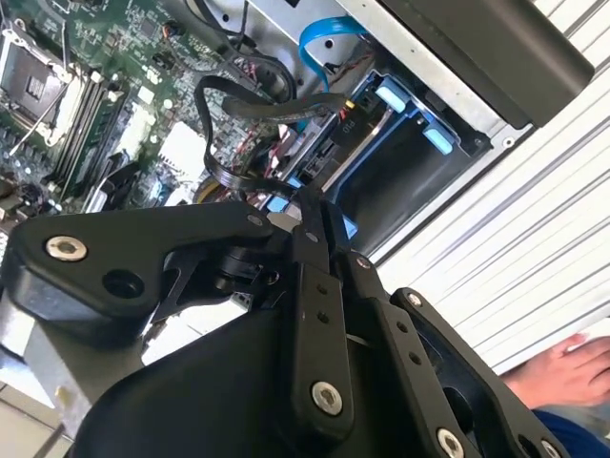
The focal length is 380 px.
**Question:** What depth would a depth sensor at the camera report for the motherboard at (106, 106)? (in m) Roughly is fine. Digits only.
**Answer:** 0.34

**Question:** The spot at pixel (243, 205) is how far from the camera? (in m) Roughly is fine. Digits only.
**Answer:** 0.12

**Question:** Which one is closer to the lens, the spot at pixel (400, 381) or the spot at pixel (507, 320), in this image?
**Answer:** spot at pixel (400, 381)

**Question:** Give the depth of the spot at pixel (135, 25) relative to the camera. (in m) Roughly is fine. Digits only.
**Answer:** 0.32

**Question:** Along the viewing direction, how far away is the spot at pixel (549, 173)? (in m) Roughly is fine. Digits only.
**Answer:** 0.33

